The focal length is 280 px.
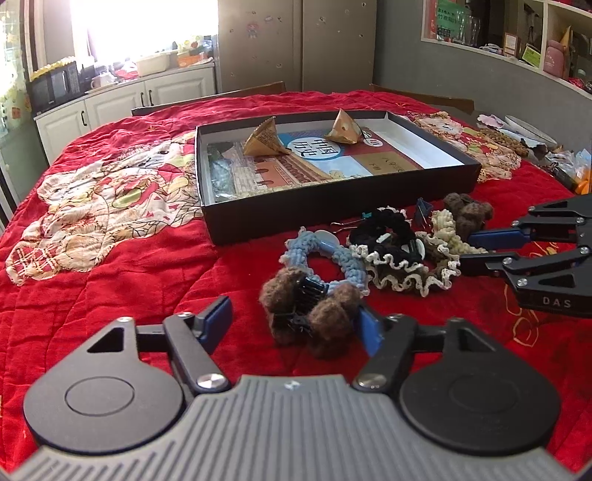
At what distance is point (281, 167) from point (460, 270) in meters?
0.224

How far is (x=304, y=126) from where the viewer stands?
0.402 meters

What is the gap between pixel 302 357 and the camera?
150 mm

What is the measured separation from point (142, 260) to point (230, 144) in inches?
8.84

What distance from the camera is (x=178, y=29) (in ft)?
4.934

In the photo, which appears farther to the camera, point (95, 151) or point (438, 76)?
point (438, 76)

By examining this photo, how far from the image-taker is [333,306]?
0.126m

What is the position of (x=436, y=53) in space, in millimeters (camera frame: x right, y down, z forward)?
(713, -907, 1012)

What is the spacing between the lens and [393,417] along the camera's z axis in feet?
0.151

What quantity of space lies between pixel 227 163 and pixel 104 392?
1.012 feet

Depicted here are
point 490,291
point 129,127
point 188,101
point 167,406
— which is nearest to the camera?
point 167,406

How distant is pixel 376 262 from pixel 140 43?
230.7cm

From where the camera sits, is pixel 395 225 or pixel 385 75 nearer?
pixel 395 225

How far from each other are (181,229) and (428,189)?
0.249 m

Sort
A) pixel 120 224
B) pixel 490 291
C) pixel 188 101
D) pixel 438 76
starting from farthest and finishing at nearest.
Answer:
pixel 438 76, pixel 188 101, pixel 120 224, pixel 490 291

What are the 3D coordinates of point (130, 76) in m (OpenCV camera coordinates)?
(-1.098, -1.077, 1.395)

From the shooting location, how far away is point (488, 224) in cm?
24.7

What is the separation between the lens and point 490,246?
0.197 metres

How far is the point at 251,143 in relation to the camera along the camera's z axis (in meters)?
0.325

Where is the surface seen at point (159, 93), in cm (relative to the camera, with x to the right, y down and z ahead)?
(-85.1, -90.4, 144.2)

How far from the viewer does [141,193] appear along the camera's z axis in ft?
0.942

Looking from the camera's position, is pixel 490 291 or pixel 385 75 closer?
pixel 490 291

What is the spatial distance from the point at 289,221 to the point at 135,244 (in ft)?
0.467
